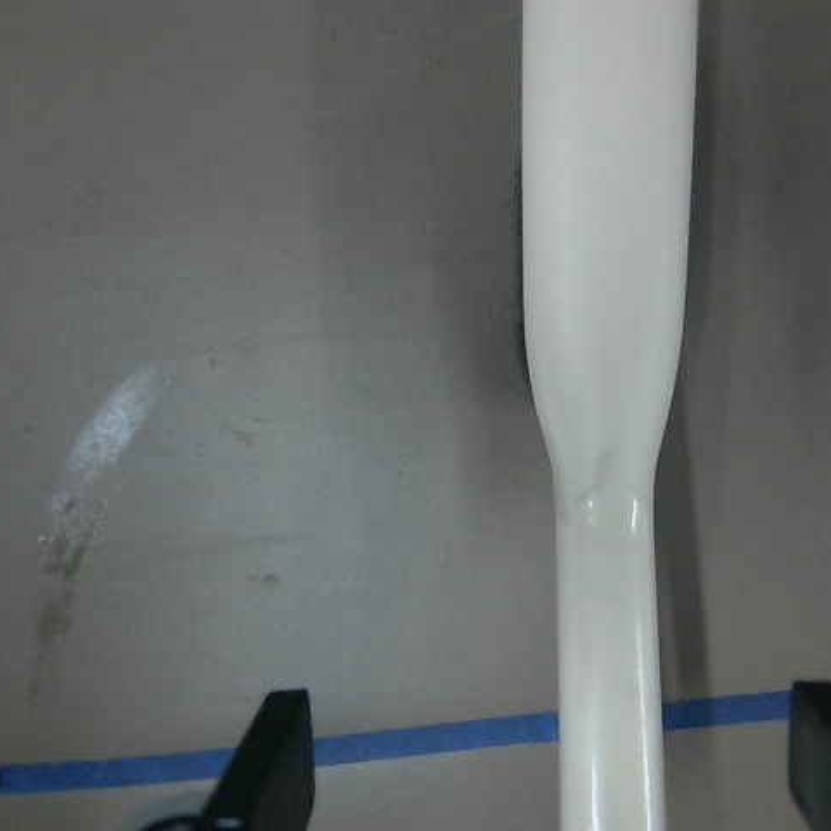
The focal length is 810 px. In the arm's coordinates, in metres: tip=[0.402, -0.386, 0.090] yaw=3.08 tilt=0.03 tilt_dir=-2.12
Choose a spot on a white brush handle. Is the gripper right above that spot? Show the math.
White brush handle: at (610, 68)
Spot straight below the gripper: (517, 561)
Gap right in the image ≈ 0.022 m
Gap up in the image ≈ 0.137 m
Image right, in the arm's axes = (cos(yaw), sin(yaw)) = (cos(3.08), sin(3.08)) = (-0.998, 0.062)
Image up, in the arm's axes = (-sin(yaw), cos(yaw)) = (-0.062, -0.998)
Move = gap right × image right + gap up × image up = 0.022 × (-0.998, 0.062) + 0.137 × (-0.062, -0.998) = (-0.030, -0.135) m
Goal = tip + move = (0.402, -0.386) + (-0.030, -0.135) = (0.372, -0.521) m
Distance to move = √((-0.030)² + (-0.135)²) = 0.138 m
Lined up (within 0.02 m)? 0.138 ≥ 0.02, so no
